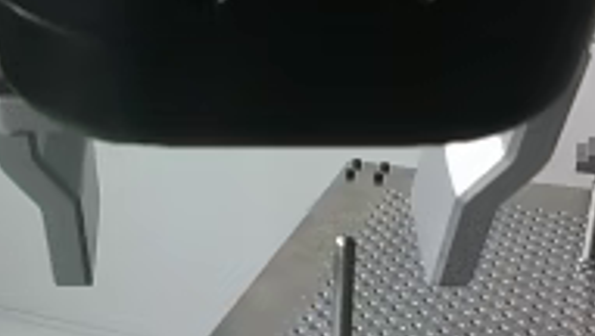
Is the point at (132, 256) nearer to the camera than the point at (487, 269), or the other way round? Answer: The nearer one is the point at (487, 269).
Is the point at (185, 213) nearer to the camera than the point at (375, 275), or the other way round? Answer: The nearer one is the point at (375, 275).
Is the point at (309, 247) nearer to the camera than the point at (14, 315), or the other way round? Answer: The nearer one is the point at (309, 247).
Is the camera more than 0.8 m away from the point at (20, 228)? Answer: Yes.
Distance between the point at (375, 275) and the point at (487, 269) please Answer: My estimate is 0.09 m.
